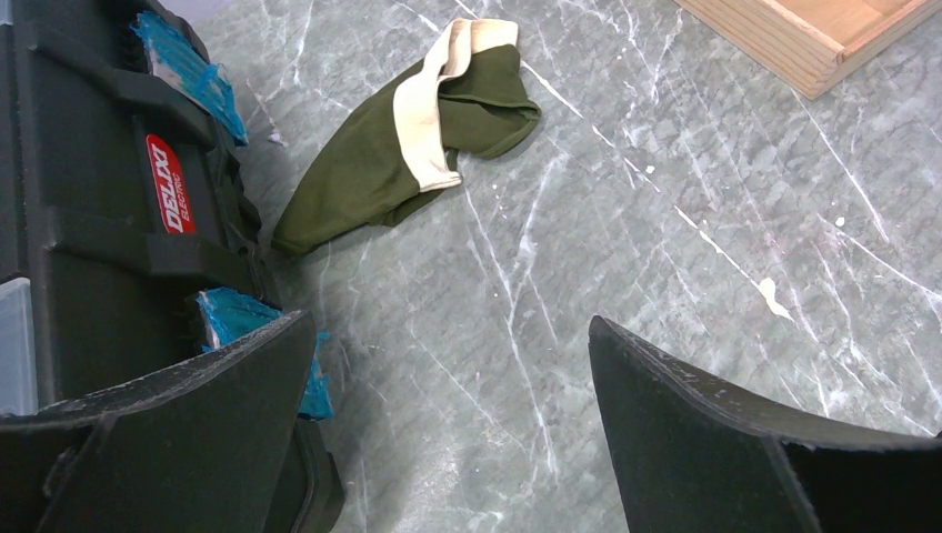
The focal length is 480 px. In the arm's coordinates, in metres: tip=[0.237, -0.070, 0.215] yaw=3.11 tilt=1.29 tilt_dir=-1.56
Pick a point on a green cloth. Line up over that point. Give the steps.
Green cloth: pixel (358, 189)
Going straight down, the gripper lands at: (499, 409)
Error right in the image: about -0.109 m
Error up in the image: about 0.169 m
Image right, in the arm's axes = (cos(yaw), sin(yaw)) = (cos(3.11), sin(3.11)) = (-1.000, 0.032)
Image up, in the arm's axes = (-sin(yaw), cos(yaw)) = (-0.032, -1.000)
Move = error right * image right + error up * image up = -0.109 * (-1.000, 0.032) + 0.169 * (-0.032, -1.000) = (0.104, -0.172) m
Goal = tip + move = (0.237, -0.070) + (0.104, -0.172) = (0.341, -0.242) m
Length of the move = sqrt(0.104^2 + (-0.172)^2) = 0.201 m
Lined up before moving (within 0.02 m)? 0.201 >= 0.02, so no
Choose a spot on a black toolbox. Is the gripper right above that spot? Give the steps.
Black toolbox: pixel (129, 217)
Going straight down, the gripper lands at: (499, 409)
Error right in the image: about -0.168 m
Error up in the image: about 0.071 m
Image right, in the arm's axes = (cos(yaw), sin(yaw)) = (cos(3.11), sin(3.11)) = (-1.000, 0.032)
Image up, in the arm's axes = (-sin(yaw), cos(yaw)) = (-0.032, -1.000)
Move = error right * image right + error up * image up = -0.168 * (-1.000, 0.032) + 0.071 * (-0.032, -1.000) = (0.166, -0.076) m
Goal = tip + move = (0.237, -0.070) + (0.166, -0.076) = (0.403, -0.146) m
Length of the move = sqrt(0.166^2 + (-0.076)^2) = 0.183 m
Lined up (within 0.02 m)? 0.183 >= 0.02, so no
